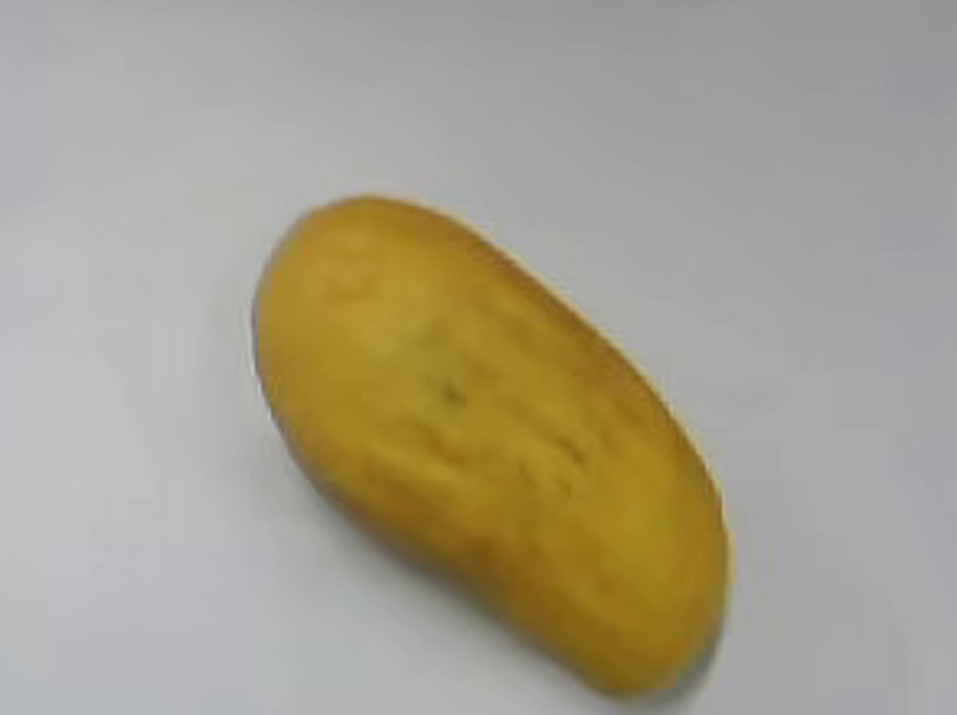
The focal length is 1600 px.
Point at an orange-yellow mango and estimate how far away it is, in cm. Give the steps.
Pixel: (491, 442)
Opposite edges: (268, 262), (723, 619)
Apparent size = sqrt((723 - 268)^2 + (619 - 262)^2) = 578 px
Real size ≈ 11.2 cm
Depth = focal length * real size / apparent size = 1600 * 11.2 / 578 = 31.0 cm
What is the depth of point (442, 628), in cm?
34.2
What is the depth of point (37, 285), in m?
0.343
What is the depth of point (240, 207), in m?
0.347
